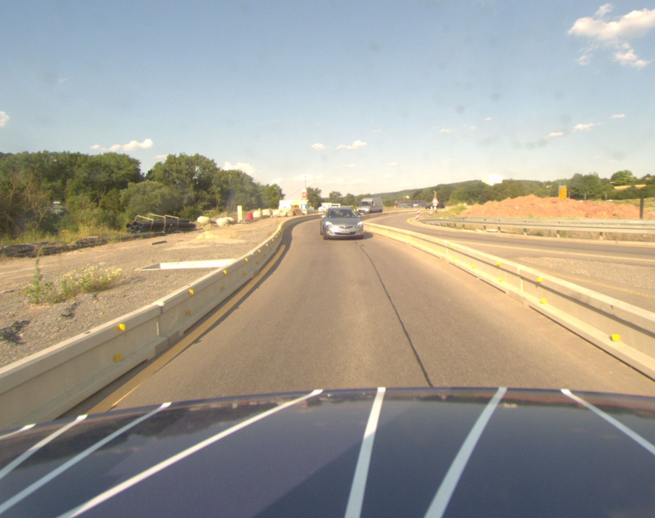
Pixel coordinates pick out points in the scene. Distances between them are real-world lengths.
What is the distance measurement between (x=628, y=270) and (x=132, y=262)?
15298 mm

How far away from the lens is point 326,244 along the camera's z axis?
14957mm

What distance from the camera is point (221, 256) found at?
13.0 metres

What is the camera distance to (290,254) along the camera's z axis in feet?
41.1

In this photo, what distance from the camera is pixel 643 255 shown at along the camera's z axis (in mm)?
9907

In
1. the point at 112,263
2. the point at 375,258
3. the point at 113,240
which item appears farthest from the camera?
the point at 113,240

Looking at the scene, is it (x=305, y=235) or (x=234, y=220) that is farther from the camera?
(x=234, y=220)

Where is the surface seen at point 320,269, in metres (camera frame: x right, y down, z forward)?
(-0.11, 0.23, 9.58)

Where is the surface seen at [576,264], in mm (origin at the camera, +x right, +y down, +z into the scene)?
(6475, 180, 8503)

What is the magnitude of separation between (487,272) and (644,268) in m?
5.08

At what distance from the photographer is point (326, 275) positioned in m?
8.77

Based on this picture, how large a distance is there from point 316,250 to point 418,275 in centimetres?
584

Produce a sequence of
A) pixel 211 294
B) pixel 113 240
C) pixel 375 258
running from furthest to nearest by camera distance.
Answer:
pixel 113 240
pixel 375 258
pixel 211 294

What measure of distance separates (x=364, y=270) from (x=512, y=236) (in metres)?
11.9

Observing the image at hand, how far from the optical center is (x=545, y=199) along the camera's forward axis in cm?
5137

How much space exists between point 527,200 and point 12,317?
56094 mm

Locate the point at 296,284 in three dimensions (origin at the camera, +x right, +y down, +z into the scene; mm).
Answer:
(-601, 513, 7983)

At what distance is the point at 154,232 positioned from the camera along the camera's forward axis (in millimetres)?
28082

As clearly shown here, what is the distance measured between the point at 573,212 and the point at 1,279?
2115 inches

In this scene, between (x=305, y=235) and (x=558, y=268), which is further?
(x=305, y=235)

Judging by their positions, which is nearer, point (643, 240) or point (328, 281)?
point (328, 281)

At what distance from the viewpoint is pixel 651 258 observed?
9.30 meters

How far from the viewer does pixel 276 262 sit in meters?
11.0
